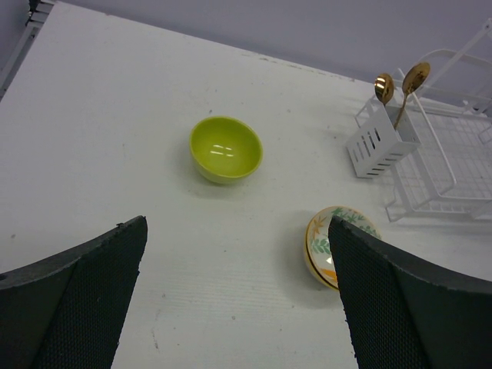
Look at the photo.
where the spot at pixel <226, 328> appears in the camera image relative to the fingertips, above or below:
below
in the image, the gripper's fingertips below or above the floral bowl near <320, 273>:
above
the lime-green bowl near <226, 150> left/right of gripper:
left
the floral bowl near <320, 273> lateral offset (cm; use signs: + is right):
9.8
